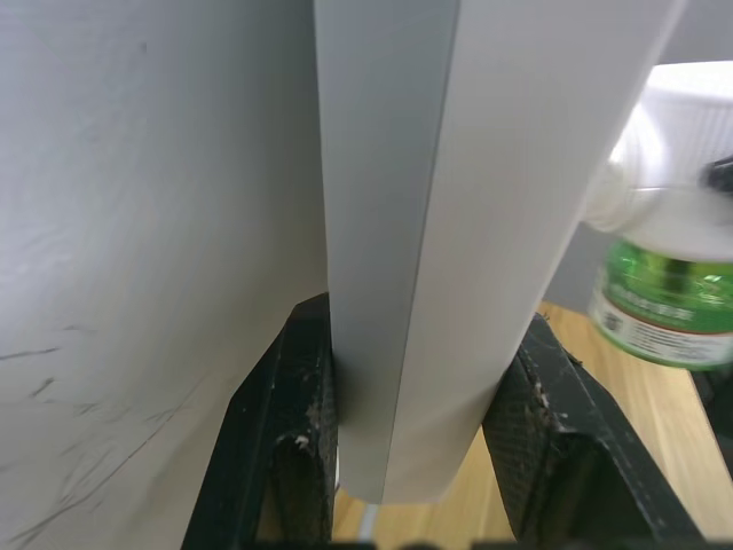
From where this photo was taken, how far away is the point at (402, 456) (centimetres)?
Approx. 8.4 centimetres.
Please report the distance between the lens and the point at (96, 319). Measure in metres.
Approx. 0.064 metres.
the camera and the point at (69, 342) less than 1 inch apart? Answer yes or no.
No.
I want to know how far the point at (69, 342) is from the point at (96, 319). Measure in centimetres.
Approx. 0.5 centimetres.
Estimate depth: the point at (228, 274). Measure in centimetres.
Approx. 8.1 centimetres.
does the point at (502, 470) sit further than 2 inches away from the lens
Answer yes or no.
Yes.
